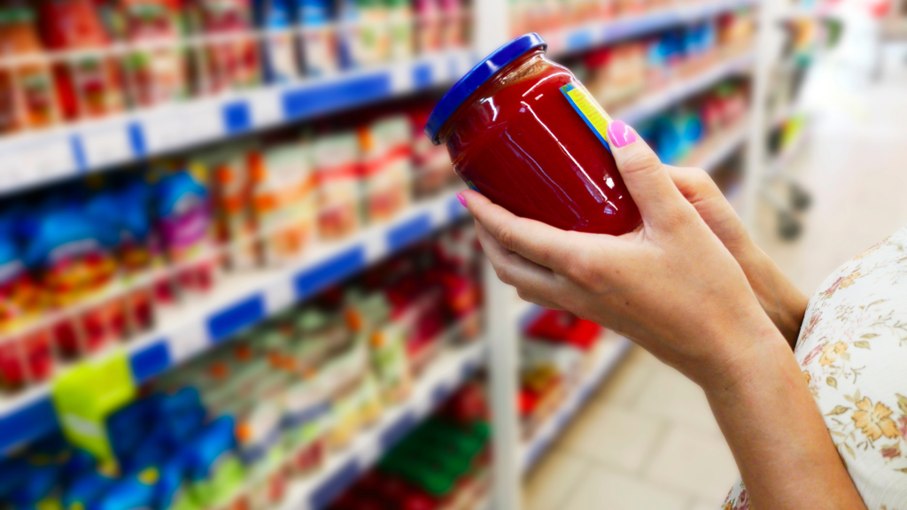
**Question:** Could you estimate how far the blue jar lid is from the camera, in inches? No need to be exact. Answer in JSON.
**Answer:** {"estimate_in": 18}

**Question:** Roughly how long would you say the blue jar lid is, in inches? No need to be exact. Answer in JSON.
**Answer:** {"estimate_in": 3}

